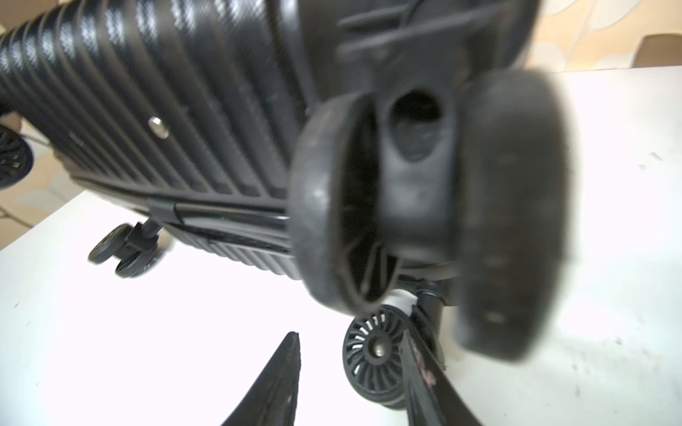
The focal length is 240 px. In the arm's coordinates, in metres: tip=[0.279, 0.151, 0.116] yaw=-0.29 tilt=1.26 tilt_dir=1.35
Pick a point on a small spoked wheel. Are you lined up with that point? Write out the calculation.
Small spoked wheel: pixel (374, 354)
Where the gripper would land if it went straight down: (355, 349)
Offset right in the image ≈ -0.001 m
Offset up in the image ≈ 0.020 m (measured in the arm's xy plane; from this camera angle, the point appears below the landing spot)
Image right, in the arm's axes = (cos(yaw), sin(yaw)) = (cos(-0.29), sin(-0.29)) = (0.958, -0.286)
Image up, in the arm's axes = (-sin(yaw), cos(yaw)) = (0.286, 0.958)
Move = offset right × image right + offset up × image up = -0.001 × (0.958, -0.286) + 0.020 × (0.286, 0.958) = (0.005, 0.019) m
New position = tip + move = (0.279, 0.151) + (0.005, 0.019) = (0.284, 0.170) m
Length of the move = √(0.005² + 0.019²) = 0.01965 m
Lined up (within 0.02 m)? 0.01965 < 0.02, so yes
